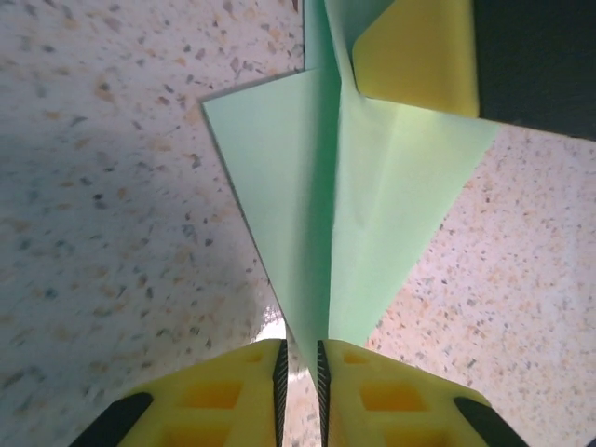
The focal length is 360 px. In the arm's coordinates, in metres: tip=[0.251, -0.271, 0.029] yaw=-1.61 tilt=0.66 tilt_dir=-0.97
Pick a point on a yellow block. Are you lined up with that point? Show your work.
Yellow block: pixel (414, 56)
Spot straight below the gripper: (271, 332)
Offset right in the image ≈ 0.022 m
Offset up in the image ≈ 0.074 m
Image right, in the arm's axes = (cos(yaw), sin(yaw)) = (cos(-1.61), sin(-1.61)) = (-0.039, -0.999)
Image up, in the arm's axes = (-sin(yaw), cos(yaw)) = (0.999, -0.039)
Move = offset right * image right + offset up * image up = 0.022 * (-0.039, -0.999) + 0.074 * (0.999, -0.039) = (0.073, -0.025) m
New position = tip + move = (0.251, -0.271) + (0.073, -0.025) = (0.324, -0.296) m
Distance to move = sqrt(0.073^2 + (-0.025)^2) = 0.077 m
Lined up (within 0.02 m)? 0.077 >= 0.02, so no
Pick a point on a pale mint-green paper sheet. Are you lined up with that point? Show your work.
Pale mint-green paper sheet: pixel (348, 179)
Spot straight below the gripper: (271, 332)
Offset right in the image ≈ 0.027 m
Offset up in the image ≈ 0.046 m
Image right, in the arm's axes = (cos(yaw), sin(yaw)) = (cos(-1.61), sin(-1.61)) = (-0.039, -0.999)
Image up, in the arm's axes = (-sin(yaw), cos(yaw)) = (0.999, -0.039)
Move = offset right * image right + offset up * image up = 0.027 * (-0.039, -0.999) + 0.046 * (0.999, -0.039) = (0.045, -0.029) m
New position = tip + move = (0.251, -0.271) + (0.045, -0.029) = (0.296, -0.300) m
Distance to move = sqrt(0.045^2 + (-0.029)^2) = 0.054 m
Lined up (within 0.02 m)? 0.054 >= 0.02, so no
